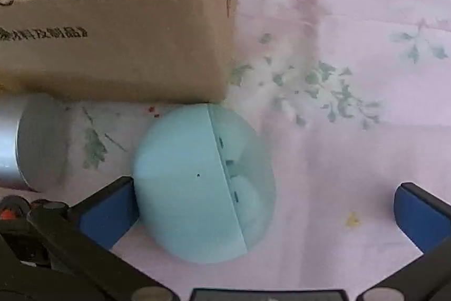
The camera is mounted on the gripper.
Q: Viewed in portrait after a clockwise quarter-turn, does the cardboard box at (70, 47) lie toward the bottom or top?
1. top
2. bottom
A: 1
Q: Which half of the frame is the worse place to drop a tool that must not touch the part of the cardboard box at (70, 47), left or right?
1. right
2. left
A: 2
